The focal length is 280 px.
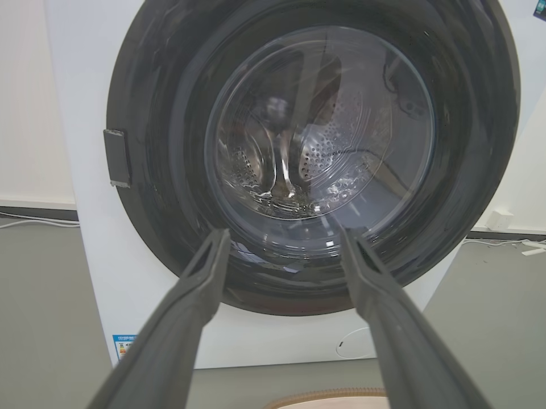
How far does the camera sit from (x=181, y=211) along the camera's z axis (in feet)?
1.08

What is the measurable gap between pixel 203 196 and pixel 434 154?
29.8 cm

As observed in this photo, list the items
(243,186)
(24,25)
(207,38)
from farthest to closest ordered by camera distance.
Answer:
(24,25), (243,186), (207,38)

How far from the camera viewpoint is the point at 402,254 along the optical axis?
1.307 feet

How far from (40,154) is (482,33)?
2.743 ft

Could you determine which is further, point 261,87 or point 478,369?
point 478,369

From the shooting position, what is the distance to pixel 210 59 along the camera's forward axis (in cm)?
26.0

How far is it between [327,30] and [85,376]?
2.182 ft

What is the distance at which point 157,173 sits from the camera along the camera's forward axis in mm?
300

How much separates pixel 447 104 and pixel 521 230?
108.7 centimetres

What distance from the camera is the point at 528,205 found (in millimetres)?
968

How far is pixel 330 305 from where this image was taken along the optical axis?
16.14 inches

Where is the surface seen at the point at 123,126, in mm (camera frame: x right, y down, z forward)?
(-143, -75, 267)

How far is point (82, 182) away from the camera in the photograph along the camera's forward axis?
0.32 metres

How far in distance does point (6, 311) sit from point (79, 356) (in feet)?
0.67

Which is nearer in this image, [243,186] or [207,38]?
[207,38]

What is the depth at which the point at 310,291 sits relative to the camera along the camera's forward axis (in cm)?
40.1

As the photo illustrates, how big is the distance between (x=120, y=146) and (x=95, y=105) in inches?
2.12

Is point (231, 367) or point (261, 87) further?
point (231, 367)

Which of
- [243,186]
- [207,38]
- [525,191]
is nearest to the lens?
[207,38]

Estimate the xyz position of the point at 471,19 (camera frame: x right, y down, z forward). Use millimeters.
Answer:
(190, -179, 245)

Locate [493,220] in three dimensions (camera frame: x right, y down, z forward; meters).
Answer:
(0.817, 0.059, 0.980)

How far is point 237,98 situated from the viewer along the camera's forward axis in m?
0.29
